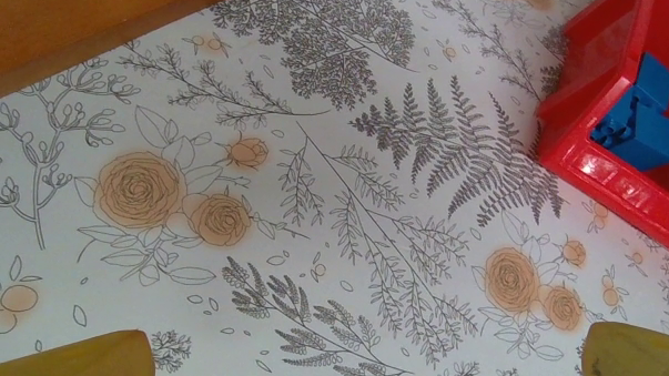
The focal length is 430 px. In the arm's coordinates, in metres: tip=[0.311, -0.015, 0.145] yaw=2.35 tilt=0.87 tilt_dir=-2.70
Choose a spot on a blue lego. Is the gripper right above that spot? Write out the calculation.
Blue lego: at (651, 148)
Spot straight below the gripper: (268, 349)
Error right in the picture ~ 0.248 m
Error up in the picture ~ 0.127 m
Picture right, in the arm's axes = (cos(yaw), sin(yaw)) = (cos(2.35), sin(2.35)) = (-0.703, 0.711)
Picture up, in the arm's axes = (-sin(yaw), cos(yaw)) = (-0.711, -0.703)
Move = error right * picture right + error up * picture up = 0.248 * (-0.703, 0.711) + 0.127 * (-0.711, -0.703) = (-0.265, 0.087) m
New position = tip + move = (0.311, -0.015) + (-0.265, 0.087) = (0.046, 0.072) m
Length of the move = sqrt((-0.265)**2 + 0.087**2) = 0.279 m
Lined up (within 0.02 m)? 0.279 >= 0.02, so no
